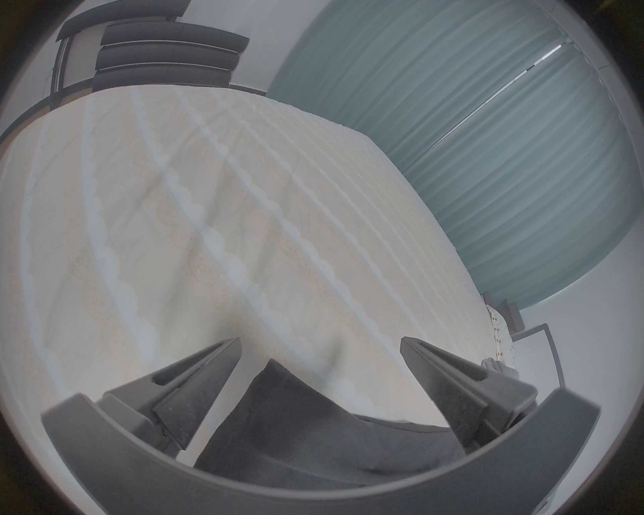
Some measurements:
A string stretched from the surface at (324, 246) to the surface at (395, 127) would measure 55 inches.
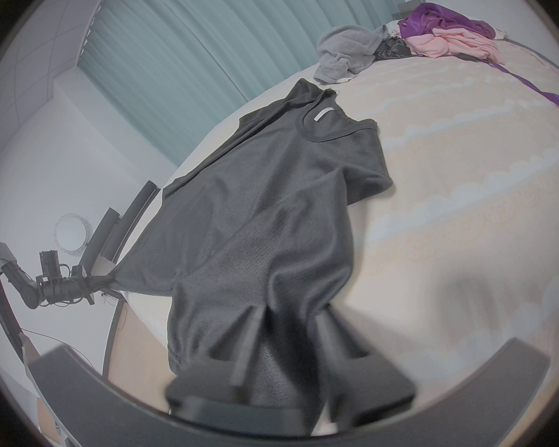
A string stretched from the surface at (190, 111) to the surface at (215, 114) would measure 14 inches.
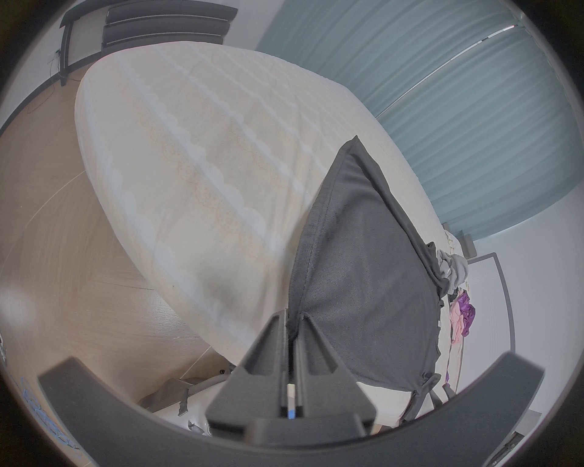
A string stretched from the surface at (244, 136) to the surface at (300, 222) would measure 5 inches.
